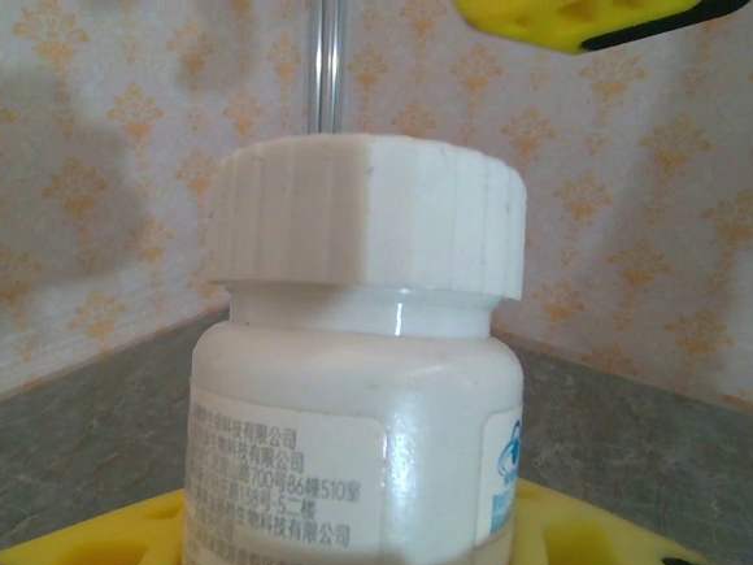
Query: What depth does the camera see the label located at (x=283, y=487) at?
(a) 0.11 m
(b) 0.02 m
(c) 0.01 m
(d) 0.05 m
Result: (d)
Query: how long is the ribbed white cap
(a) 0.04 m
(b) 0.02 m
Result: (a)
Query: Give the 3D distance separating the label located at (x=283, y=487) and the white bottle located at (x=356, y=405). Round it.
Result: 0.01 m
